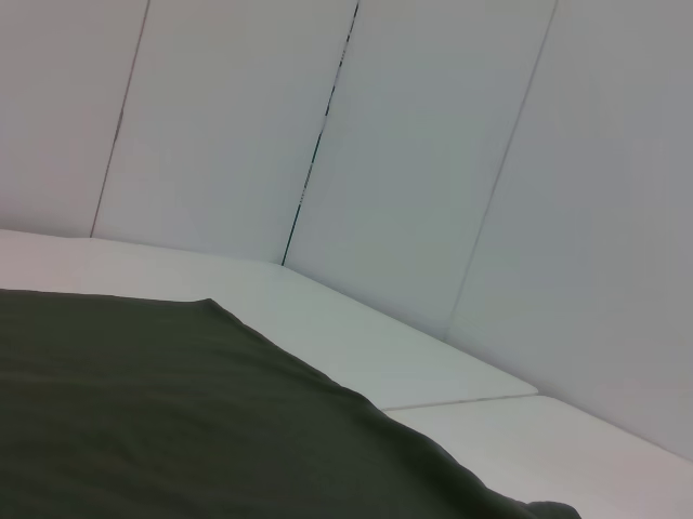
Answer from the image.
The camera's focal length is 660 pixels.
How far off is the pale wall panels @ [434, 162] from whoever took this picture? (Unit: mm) I'd estimate 1021 millimeters.
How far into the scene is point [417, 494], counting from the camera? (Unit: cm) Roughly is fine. About 46 centimeters from the camera.
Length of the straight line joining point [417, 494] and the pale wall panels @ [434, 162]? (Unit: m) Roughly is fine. approx 0.65 meters
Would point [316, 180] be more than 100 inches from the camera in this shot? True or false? False
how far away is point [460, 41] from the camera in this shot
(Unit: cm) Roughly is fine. Close to 101 centimeters.
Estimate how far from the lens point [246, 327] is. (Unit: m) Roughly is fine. Estimated at 0.73 meters.
